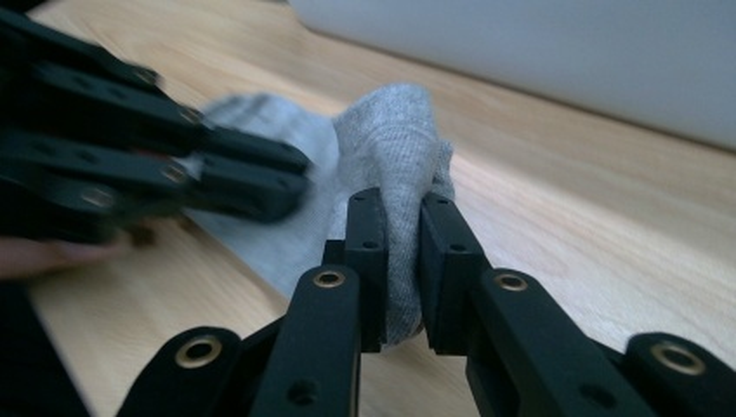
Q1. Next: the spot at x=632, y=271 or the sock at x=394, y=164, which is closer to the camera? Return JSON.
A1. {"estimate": "sock at x=394, y=164"}

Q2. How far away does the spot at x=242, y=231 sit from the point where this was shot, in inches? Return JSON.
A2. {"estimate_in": 6.1}

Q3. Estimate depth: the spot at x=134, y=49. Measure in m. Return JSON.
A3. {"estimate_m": 0.284}

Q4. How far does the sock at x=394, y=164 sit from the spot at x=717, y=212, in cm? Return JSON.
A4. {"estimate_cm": 11.4}

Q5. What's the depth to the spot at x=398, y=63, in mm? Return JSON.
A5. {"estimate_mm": 207}

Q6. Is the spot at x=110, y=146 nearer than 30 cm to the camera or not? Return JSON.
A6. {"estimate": true}

